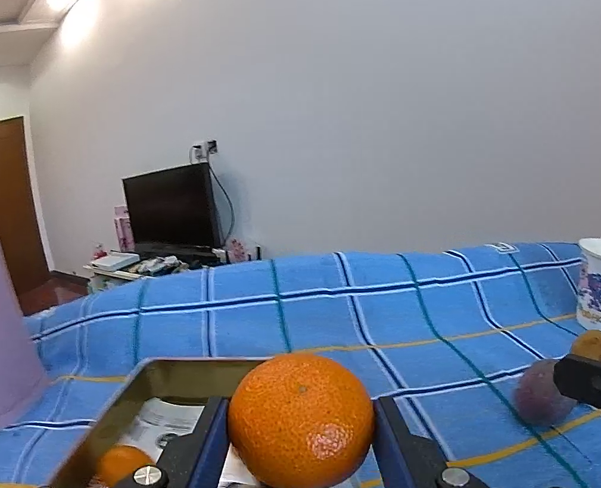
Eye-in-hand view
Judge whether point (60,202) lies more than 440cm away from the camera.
no
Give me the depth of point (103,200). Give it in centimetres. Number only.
260.0
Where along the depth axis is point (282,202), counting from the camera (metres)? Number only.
1.709
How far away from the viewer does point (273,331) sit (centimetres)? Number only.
35.9
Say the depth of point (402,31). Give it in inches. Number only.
48.0
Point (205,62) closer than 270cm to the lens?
yes
